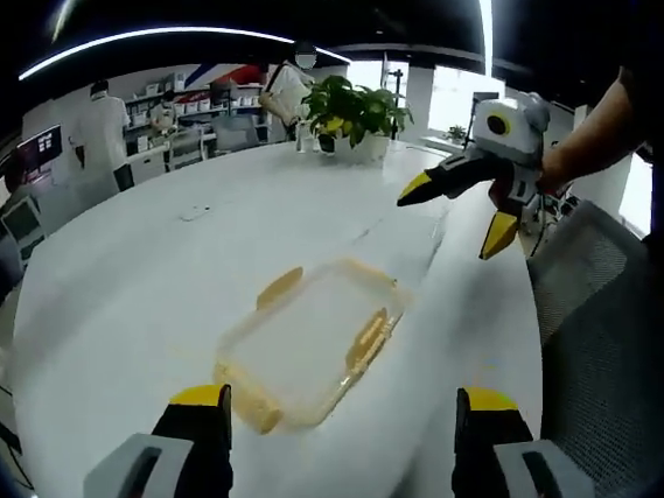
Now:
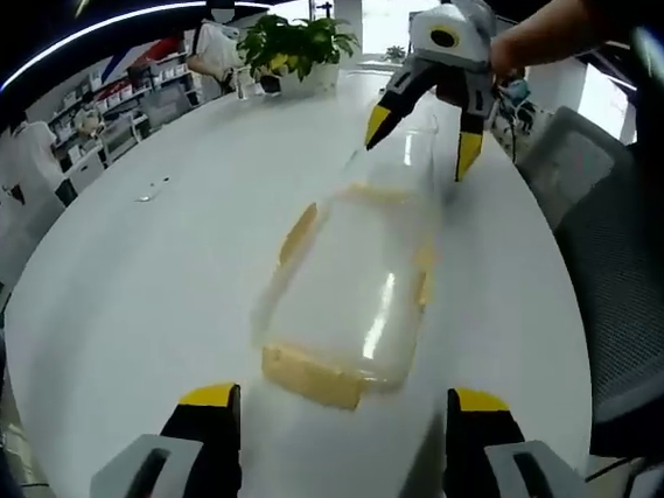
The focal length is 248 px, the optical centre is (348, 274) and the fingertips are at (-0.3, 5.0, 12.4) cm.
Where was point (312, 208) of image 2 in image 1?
[297, 270]
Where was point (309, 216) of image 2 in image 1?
[294, 276]
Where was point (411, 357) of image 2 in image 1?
[333, 407]
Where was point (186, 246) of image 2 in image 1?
[203, 270]
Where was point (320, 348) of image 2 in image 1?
[263, 377]
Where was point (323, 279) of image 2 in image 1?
[289, 329]
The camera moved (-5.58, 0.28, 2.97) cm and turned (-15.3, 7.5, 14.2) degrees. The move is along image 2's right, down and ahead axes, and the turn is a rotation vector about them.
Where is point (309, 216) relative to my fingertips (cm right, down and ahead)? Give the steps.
In image 1: (294, 276)
Lens distortion: small
Without the rotation = (294, 276) rotated by (15.3, -7.5, -14.2) degrees = (251, 226)
Disparity in x = 251 - 309 = -58 px
Pixels from centre = 251 - 348 = -97 px
Depth = (focal length × move right - pixels from centre × move ahead) / disparity = (248 × (-5.58) - (-97) × 2.97) / (-58) = (-1383.84 - (-288.09)) / (-58) = -1095.75 / (-58) = 18.9 cm
Right of the camera = (x - centre x) × depth / focal length = (309 - 348) × 18.9 / 248 = -3.0 cm
Down from the camera = (y - centre y) × depth / focal length = (216 - 274) × 18.9 / 248 = -4.4 cm
Offset = (right, down, depth) - fingertips = (-3.0, -4.4, 18.9) - (-0.3, 5.0, 12.4) = (-2.7, -9.4, 6.5) cm
Between the fingers? no
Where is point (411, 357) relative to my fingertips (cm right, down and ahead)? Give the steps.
In image 1: (333, 407)
Lens distortion: large, but it mostly cancels out here
Without the rotation = (333, 407) rotated by (15.3, -7.5, -14.2) degrees = (326, 335)
Disparity in x = 326 - 411 = -85 px
Pixels from centre = 326 - 348 = -22 px
Depth = (focal length × move right - pixels from centre × move ahead) / disparity = (248 × (-5.58) - (-22) × 2.97) / (-85) = (-1383.84 - (-65.34)) / (-85) = -1318.5 / (-85) = 15.5 cm
Right of the camera ≈ 4.2 cm
Down from the camera ≈ 5.5 cm
Offset = (right, down, depth) - fingertips = (4.2, 5.5, 15.5) - (-0.3, 5.0, 12.4) = (4.5, 0.5, 3.1) cm
Between the fingers? no
